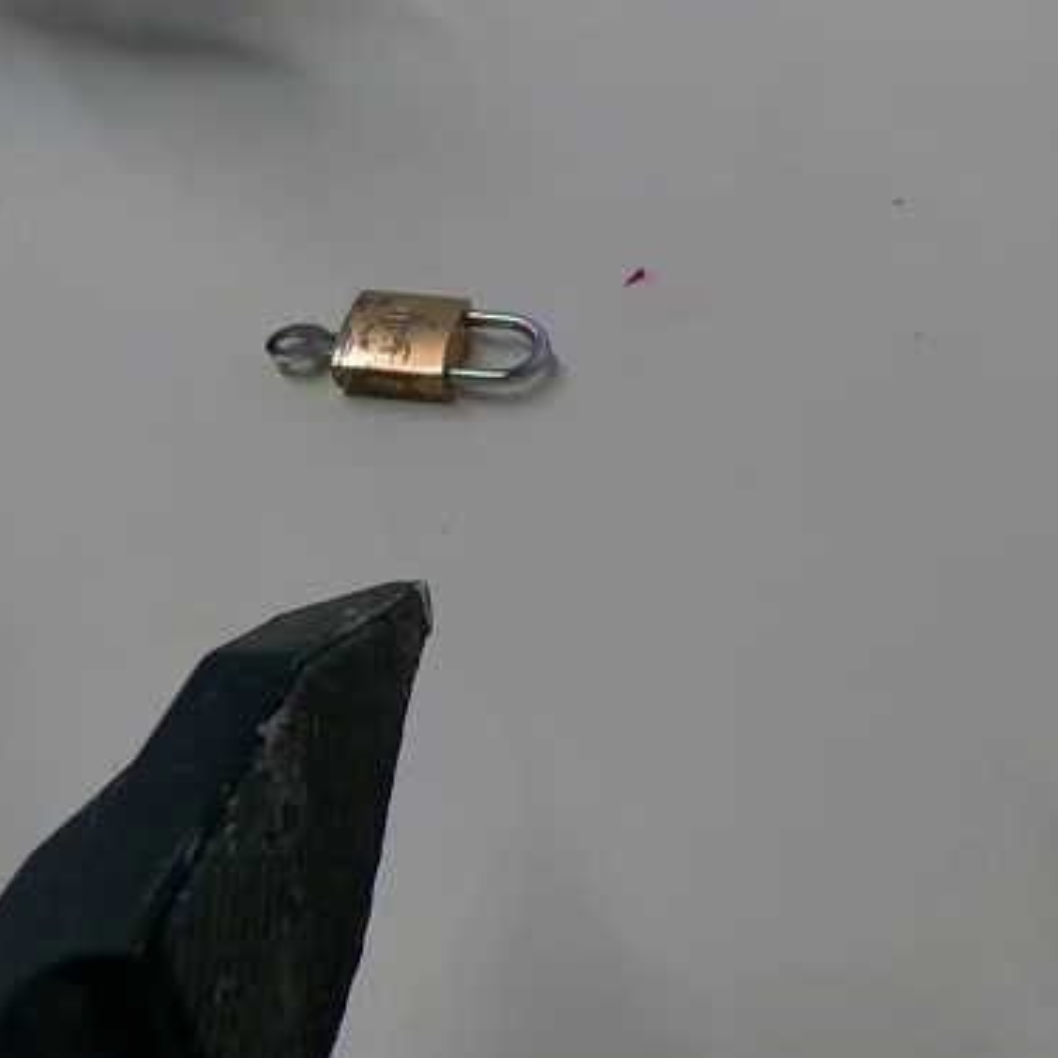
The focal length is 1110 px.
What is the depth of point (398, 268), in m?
0.241
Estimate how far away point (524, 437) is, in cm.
21.5
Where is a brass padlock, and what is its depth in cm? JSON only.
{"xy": [403, 344], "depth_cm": 21.9}
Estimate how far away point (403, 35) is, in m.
0.300
